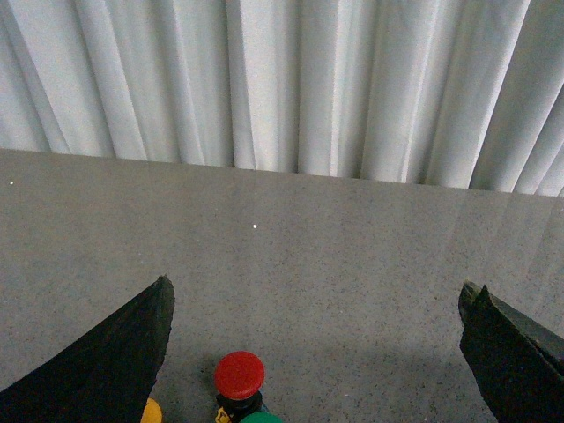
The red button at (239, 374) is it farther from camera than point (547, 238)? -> No
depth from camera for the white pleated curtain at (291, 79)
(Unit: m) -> Roughly 0.643 meters
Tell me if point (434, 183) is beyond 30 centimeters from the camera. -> Yes
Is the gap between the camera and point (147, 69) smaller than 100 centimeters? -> Yes
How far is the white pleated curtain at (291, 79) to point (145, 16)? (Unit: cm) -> Roughly 27.7 centimeters
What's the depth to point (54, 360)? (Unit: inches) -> Roughly 2.6 inches
